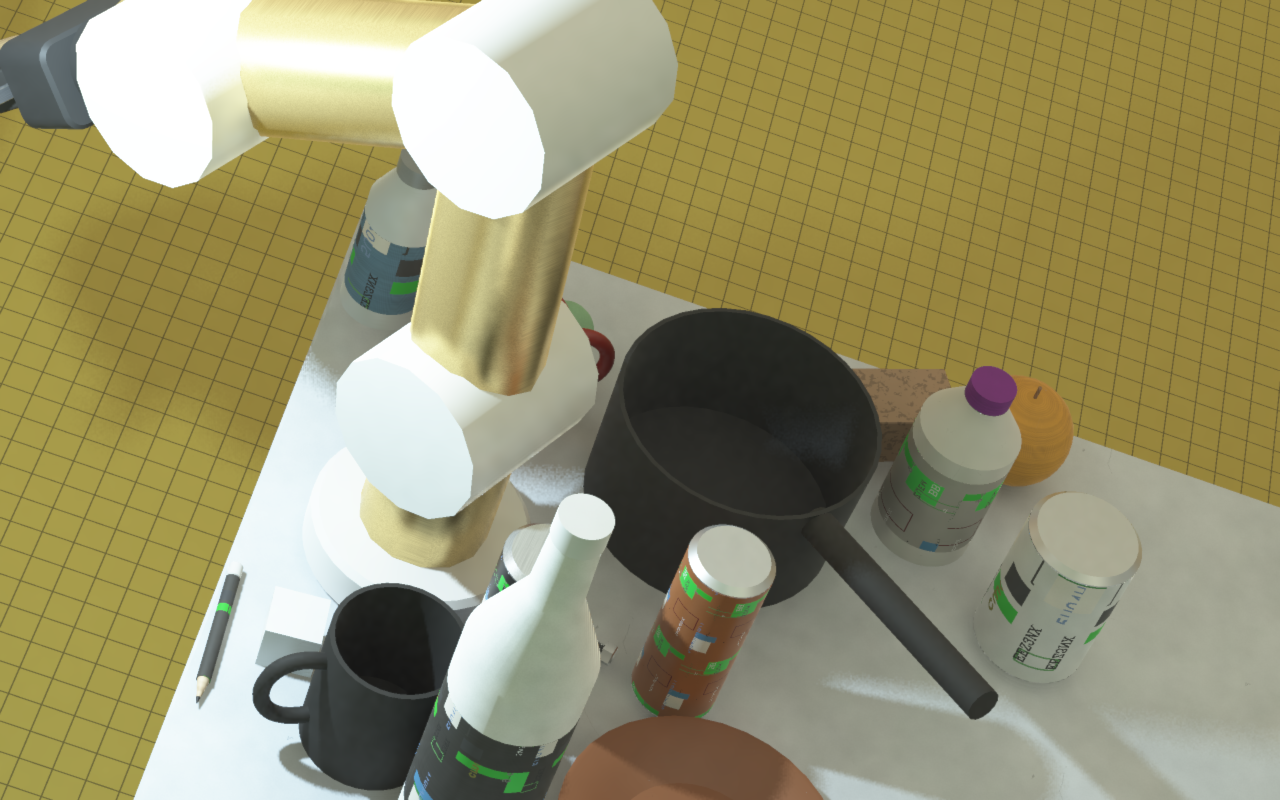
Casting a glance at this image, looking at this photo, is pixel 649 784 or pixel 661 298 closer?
pixel 649 784

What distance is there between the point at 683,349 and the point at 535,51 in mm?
450

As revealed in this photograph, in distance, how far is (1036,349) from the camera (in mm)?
3227

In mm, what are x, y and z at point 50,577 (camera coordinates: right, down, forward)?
(-476, 143, 2745)

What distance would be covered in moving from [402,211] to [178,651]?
0.727 m

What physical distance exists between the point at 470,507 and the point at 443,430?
96 mm

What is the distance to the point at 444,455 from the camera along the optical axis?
1.916m

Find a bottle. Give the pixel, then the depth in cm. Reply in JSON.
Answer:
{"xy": [389, 248], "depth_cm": 213.5}

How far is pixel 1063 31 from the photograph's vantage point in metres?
3.550

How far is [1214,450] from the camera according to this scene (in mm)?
3203

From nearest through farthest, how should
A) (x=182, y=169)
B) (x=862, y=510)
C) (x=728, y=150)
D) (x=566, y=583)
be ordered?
(x=566, y=583) → (x=182, y=169) → (x=862, y=510) → (x=728, y=150)

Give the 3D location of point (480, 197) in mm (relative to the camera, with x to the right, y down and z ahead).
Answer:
(-84, -107, 1790)

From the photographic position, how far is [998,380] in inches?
82.89

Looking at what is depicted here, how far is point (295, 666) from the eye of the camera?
1.901 meters

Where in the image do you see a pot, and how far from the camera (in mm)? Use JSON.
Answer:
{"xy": [757, 453], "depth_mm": 2202}

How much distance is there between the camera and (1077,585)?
2.065 metres

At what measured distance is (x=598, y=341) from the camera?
2142 millimetres

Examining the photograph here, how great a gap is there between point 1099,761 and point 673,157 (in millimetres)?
1263

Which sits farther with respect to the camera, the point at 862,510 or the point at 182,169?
the point at 862,510
